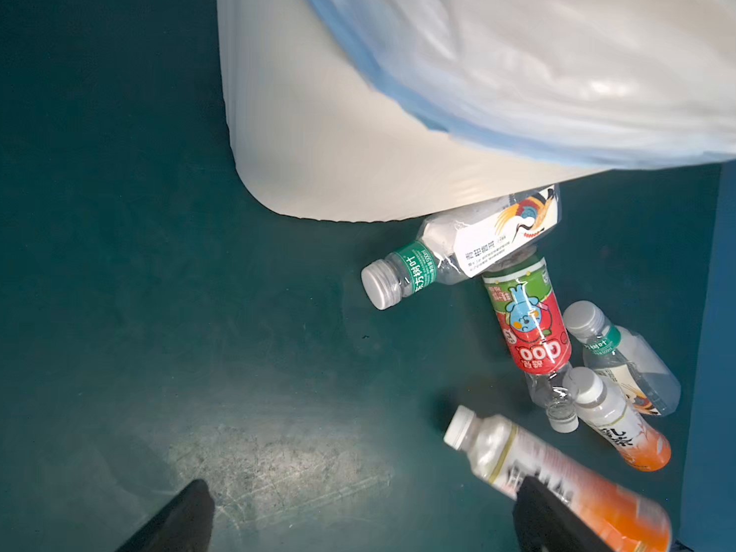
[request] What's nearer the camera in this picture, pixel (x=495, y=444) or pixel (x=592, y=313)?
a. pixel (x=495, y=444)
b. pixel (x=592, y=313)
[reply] a.
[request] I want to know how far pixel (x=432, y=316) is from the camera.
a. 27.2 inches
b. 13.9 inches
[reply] b.
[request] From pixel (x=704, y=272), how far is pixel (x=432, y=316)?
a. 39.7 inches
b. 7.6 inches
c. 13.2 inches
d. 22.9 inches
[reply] d.
